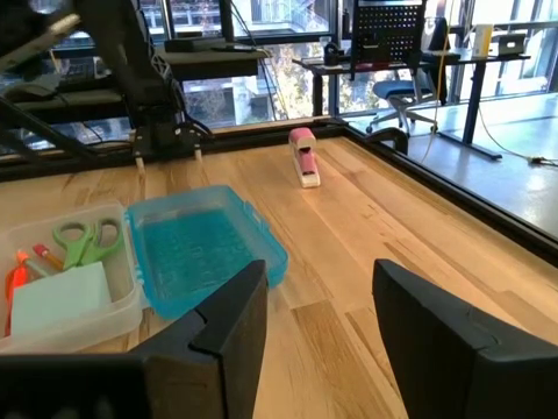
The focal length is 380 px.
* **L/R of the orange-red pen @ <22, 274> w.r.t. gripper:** left
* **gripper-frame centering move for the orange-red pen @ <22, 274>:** 0.288 m left and 0.144 m down
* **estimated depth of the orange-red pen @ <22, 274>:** 0.393 m
